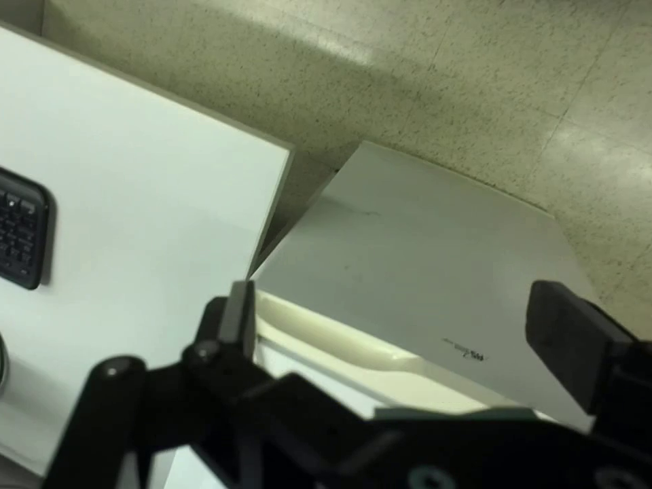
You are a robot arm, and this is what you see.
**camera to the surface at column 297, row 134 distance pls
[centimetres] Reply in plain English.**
It's 119.7cm away.

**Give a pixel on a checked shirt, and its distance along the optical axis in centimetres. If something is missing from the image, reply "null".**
null

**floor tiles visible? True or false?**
true

